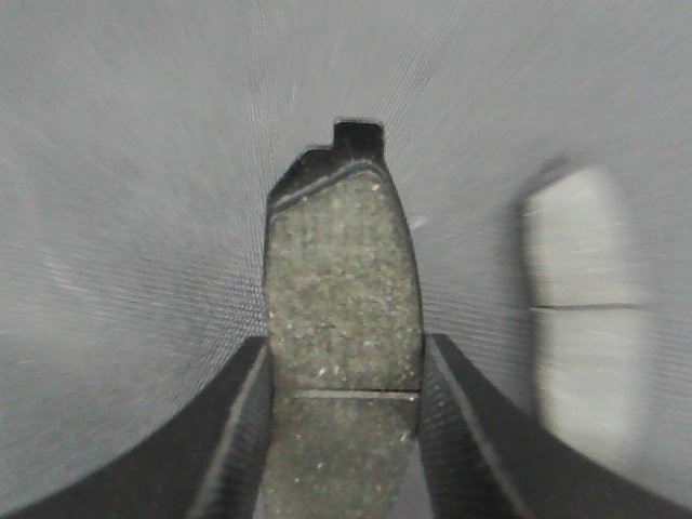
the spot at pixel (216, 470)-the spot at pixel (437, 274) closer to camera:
The spot at pixel (216, 470).
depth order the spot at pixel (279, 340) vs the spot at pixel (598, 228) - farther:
The spot at pixel (598, 228).
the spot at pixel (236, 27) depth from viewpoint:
21.1 centimetres.
